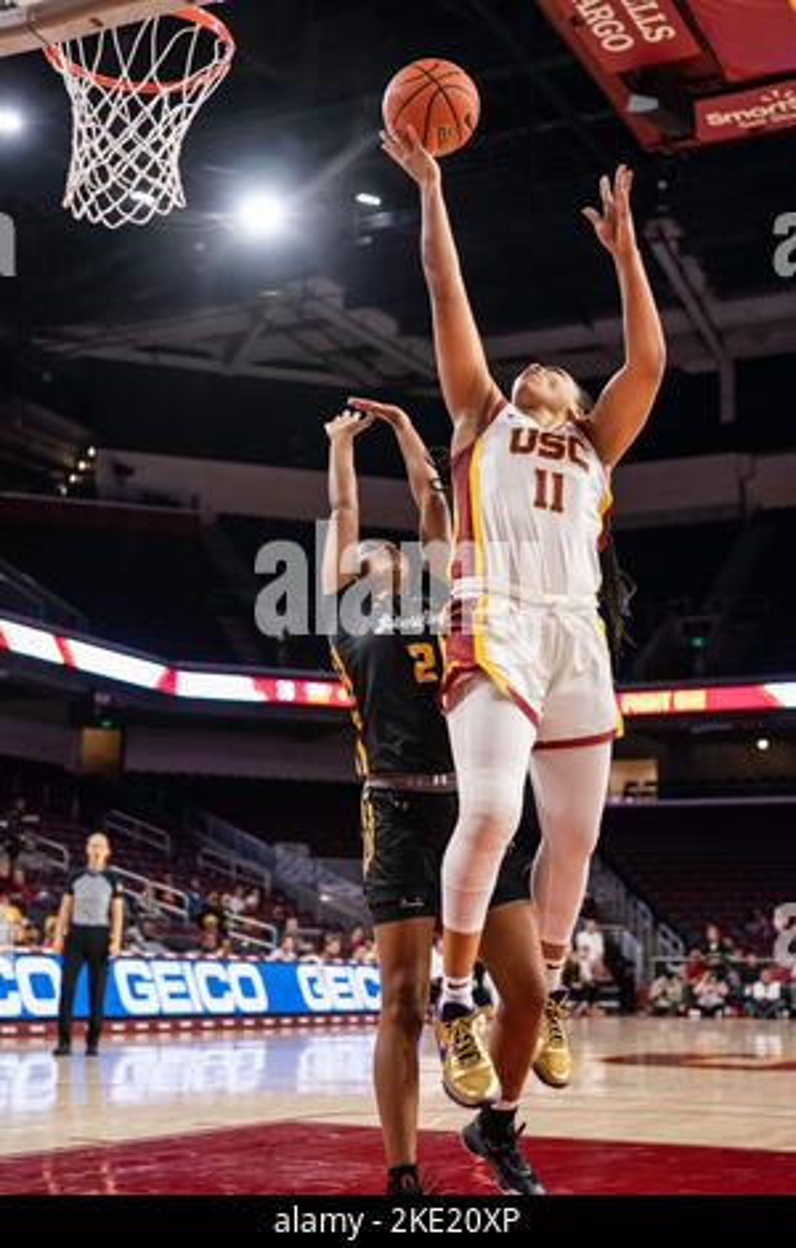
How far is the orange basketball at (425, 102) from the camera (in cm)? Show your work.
Endpoints: (433, 57), (433, 157)
True size: about 29.2 cm
Size in pixels = 157 - 57 = 100 px
Focal length: about 1500 px
Depth = focal length * true size / size in pixels = 1500 * 29.2 / 100 = 438.0 cm
